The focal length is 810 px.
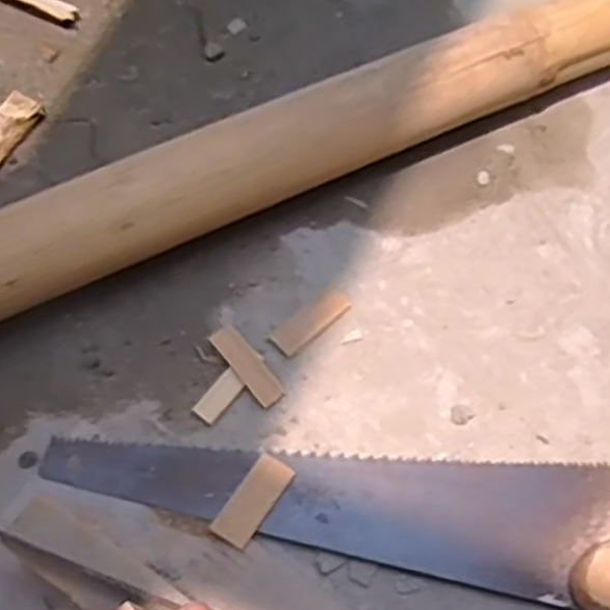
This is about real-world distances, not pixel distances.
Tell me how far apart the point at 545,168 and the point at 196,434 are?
0.350 m

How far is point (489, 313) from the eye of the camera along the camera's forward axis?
1.969 feet

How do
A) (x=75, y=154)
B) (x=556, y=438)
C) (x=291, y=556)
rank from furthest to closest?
(x=75, y=154) > (x=556, y=438) > (x=291, y=556)

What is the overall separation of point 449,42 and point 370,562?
0.383 meters

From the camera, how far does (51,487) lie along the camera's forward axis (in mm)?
507

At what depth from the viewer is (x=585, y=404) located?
56.8 cm

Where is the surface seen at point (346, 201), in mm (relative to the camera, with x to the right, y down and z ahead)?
(31, -78, 638)

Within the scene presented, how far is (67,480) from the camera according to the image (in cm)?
51.2

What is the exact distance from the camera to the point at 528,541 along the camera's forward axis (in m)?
0.513

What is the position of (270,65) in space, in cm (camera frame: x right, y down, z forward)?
(-2.9, -19.6, 69.7)

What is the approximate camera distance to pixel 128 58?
69.3 centimetres

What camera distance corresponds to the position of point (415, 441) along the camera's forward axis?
1.812ft

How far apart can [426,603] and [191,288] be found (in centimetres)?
27.5

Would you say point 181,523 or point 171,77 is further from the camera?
point 171,77

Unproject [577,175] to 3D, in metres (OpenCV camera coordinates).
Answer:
(0.214, -0.100, 0.660)

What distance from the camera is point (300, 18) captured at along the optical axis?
72.7 cm

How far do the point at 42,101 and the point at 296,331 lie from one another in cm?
28.5

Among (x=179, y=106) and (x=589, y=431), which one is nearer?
(x=589, y=431)

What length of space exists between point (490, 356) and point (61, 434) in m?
0.304

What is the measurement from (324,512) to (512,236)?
0.869ft

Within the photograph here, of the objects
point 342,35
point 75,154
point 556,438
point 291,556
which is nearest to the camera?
point 291,556

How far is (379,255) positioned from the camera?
619mm
